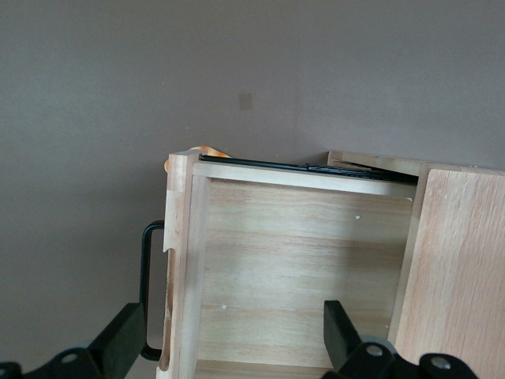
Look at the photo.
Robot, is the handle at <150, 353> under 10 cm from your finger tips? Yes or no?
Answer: No
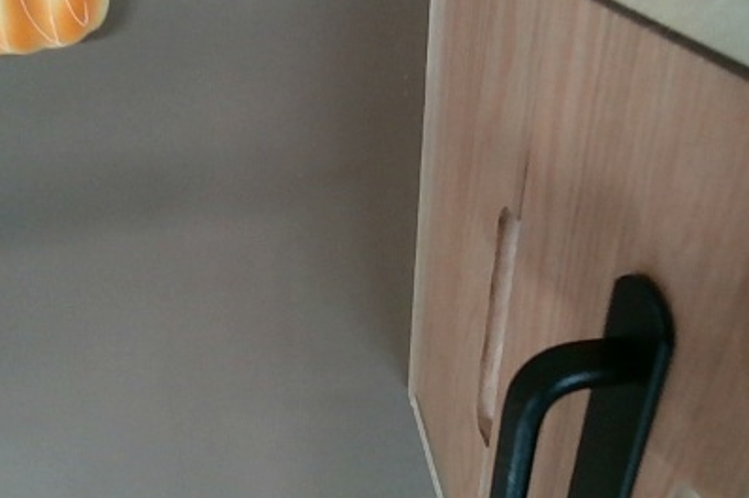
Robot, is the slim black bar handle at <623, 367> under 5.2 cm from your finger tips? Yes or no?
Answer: No
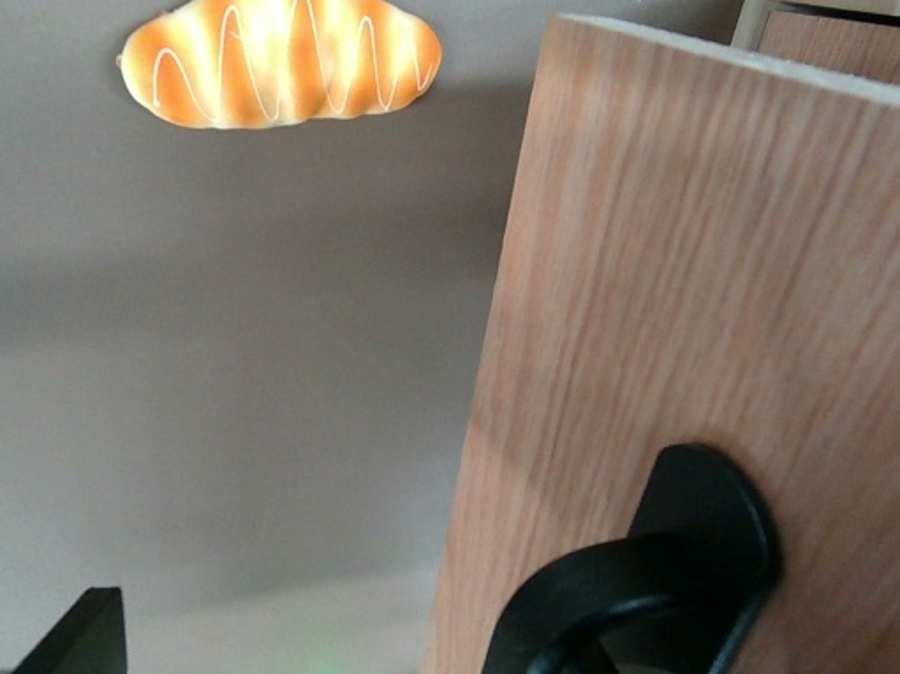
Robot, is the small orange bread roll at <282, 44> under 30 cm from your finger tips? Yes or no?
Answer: Yes
